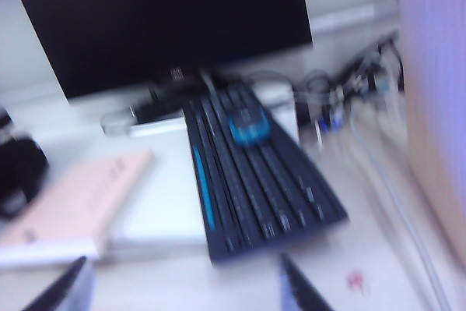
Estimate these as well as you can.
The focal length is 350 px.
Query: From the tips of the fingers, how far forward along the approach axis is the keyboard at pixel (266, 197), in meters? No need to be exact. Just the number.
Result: 0.23
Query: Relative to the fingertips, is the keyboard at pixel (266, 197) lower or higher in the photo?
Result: higher
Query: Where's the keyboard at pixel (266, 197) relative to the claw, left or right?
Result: right
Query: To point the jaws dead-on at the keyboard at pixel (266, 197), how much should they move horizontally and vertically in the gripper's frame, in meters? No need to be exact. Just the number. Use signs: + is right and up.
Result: (0.05, -0.20)
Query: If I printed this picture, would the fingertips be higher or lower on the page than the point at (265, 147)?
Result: lower
